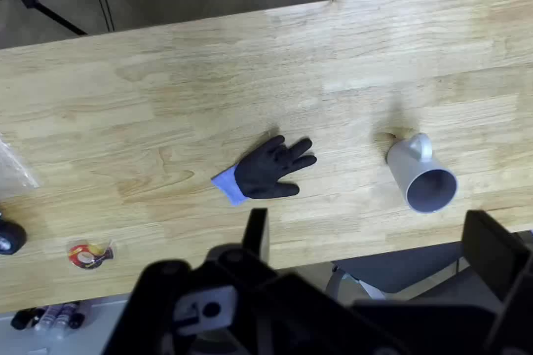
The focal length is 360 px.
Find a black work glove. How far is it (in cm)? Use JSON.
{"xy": [272, 160], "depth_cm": 63.8}
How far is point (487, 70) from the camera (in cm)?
60.9
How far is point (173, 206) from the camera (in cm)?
69.2
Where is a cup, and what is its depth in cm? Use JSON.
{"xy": [433, 191], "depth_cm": 61.7}
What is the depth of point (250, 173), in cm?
64.9
